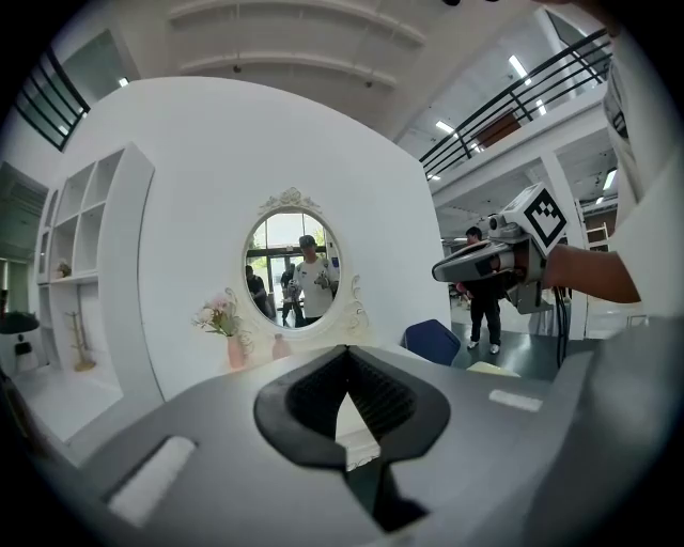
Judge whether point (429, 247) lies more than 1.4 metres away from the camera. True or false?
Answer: false
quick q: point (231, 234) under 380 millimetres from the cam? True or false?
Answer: false
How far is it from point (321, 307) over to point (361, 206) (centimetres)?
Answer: ~58 centimetres
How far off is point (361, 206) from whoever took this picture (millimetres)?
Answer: ~850 millimetres
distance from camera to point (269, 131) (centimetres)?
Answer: ~69 centimetres
